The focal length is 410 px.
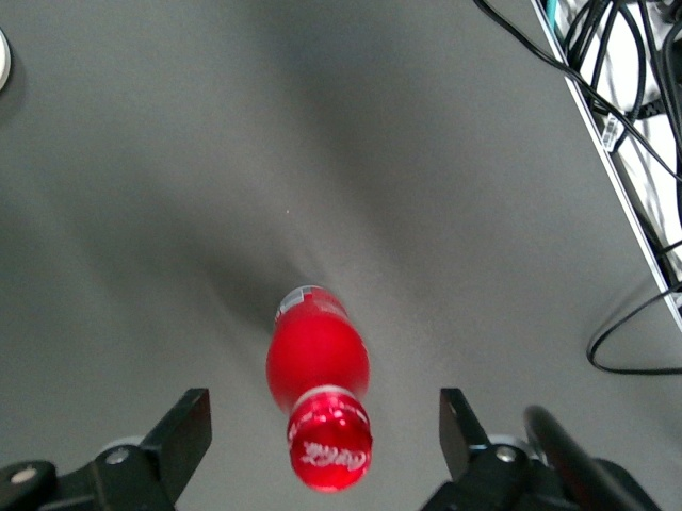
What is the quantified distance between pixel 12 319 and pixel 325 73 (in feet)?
0.888

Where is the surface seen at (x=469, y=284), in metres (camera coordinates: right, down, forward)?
(0.096, 0.022, 0.319)

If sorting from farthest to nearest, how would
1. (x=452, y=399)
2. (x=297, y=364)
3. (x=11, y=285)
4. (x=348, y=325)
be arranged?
(x=11, y=285) > (x=348, y=325) > (x=297, y=364) > (x=452, y=399)

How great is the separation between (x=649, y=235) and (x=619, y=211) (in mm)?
40

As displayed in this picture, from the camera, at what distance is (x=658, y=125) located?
1.080 ft

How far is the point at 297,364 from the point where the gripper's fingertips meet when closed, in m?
0.022

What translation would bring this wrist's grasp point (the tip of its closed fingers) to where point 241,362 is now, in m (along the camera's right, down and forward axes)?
(-0.066, 0.024, 0.141)

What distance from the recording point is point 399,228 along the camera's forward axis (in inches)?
12.08

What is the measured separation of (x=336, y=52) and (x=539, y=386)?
30.6 cm

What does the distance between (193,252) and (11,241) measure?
0.380 ft

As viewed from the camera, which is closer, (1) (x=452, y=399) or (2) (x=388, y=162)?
(1) (x=452, y=399)

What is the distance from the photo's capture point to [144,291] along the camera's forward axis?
283 mm

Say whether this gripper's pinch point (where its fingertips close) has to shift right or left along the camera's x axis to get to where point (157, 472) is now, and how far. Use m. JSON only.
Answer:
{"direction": "left", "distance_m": 0.040}

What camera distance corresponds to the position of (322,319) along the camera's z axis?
0.640ft

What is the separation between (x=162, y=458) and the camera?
0.357ft

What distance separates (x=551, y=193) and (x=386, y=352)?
0.182m

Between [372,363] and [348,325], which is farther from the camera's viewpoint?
[372,363]

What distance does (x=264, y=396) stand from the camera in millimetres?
301

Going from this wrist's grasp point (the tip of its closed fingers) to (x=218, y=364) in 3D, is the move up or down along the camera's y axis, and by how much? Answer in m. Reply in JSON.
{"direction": "down", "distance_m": 0.025}

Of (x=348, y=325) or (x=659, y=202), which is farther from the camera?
(x=659, y=202)

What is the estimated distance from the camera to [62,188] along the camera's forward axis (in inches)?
10.63

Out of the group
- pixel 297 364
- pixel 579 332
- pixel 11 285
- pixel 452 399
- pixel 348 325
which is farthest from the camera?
pixel 579 332

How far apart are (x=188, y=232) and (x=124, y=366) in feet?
0.341

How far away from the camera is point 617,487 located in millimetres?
85

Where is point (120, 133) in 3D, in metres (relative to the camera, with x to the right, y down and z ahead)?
(-0.151, -0.082, 0.273)

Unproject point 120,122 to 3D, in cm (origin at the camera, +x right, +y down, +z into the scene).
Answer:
(-15.0, -8.9, 27.2)

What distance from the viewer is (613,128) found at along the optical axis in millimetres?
330
